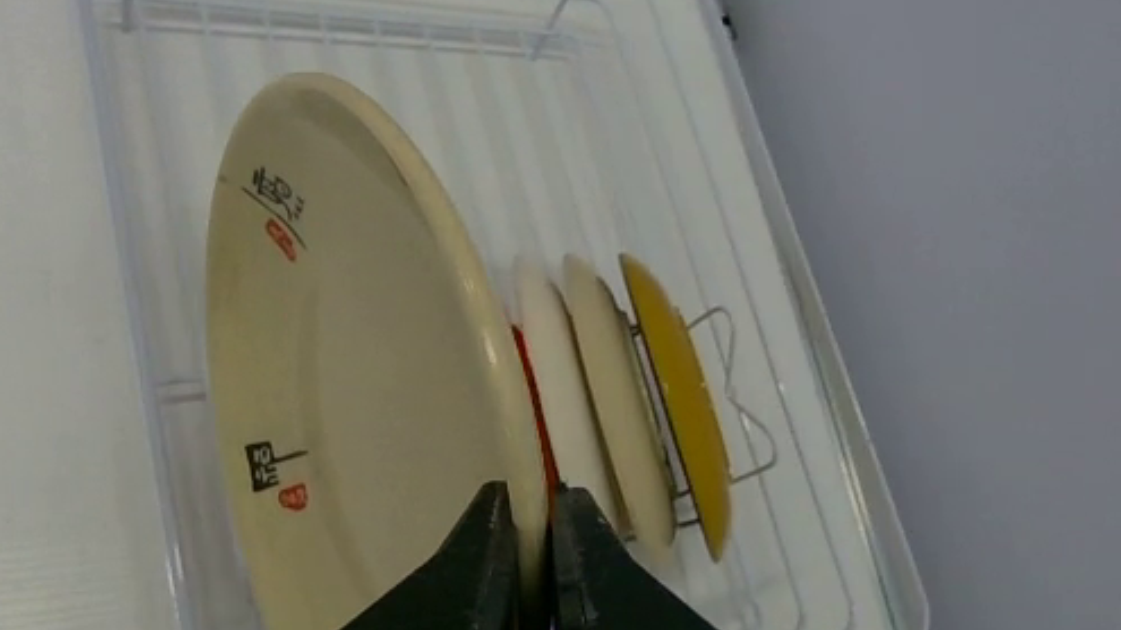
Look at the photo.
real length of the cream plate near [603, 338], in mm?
It's 129 mm long.
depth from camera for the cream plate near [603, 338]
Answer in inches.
The depth is 13.7 in.
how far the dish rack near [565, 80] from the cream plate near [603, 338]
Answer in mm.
About 268 mm.
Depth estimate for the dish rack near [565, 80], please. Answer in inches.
That's 21.9 in.
